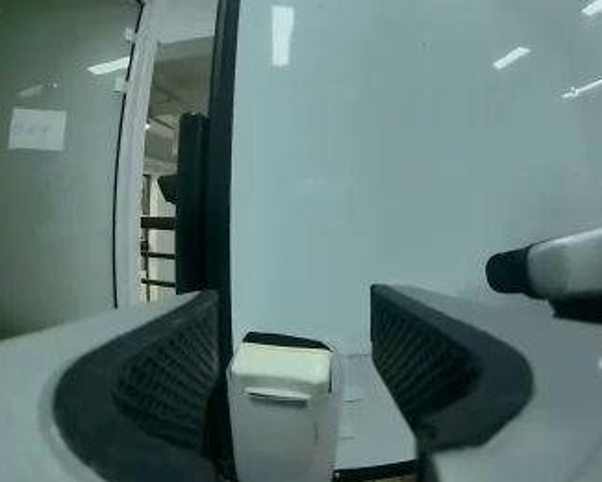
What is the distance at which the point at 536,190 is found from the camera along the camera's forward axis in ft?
0.69

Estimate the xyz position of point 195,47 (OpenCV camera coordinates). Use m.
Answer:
(-0.677, -1.189, 1.397)

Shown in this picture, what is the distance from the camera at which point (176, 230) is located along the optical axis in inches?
7.63

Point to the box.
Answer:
[284,431]

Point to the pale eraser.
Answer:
(284, 353)

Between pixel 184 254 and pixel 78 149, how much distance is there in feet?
4.72

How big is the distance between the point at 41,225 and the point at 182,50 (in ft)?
4.35

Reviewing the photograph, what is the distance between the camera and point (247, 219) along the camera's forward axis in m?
0.21

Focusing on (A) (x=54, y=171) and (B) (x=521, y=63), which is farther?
(A) (x=54, y=171)

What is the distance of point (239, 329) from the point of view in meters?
0.22

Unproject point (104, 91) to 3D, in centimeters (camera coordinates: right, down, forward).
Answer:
(-106.1, -73.5, 114.1)

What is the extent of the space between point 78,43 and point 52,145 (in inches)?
20.90

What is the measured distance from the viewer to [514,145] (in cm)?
20.4

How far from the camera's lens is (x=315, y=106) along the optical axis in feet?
0.64

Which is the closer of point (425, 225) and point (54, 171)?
point (425, 225)

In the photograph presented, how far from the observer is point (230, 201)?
8.04 inches

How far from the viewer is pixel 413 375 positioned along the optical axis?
0.08 meters

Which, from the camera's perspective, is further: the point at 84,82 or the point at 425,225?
the point at 84,82

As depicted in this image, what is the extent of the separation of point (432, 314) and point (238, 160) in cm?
17.0
